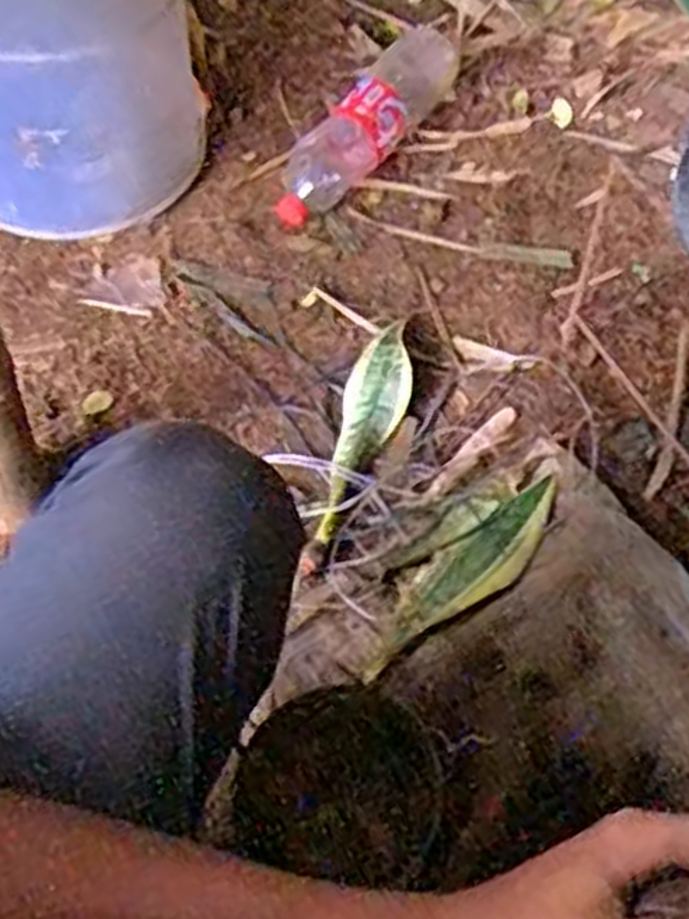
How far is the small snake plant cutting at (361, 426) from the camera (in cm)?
99.9
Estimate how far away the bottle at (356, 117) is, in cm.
121.3
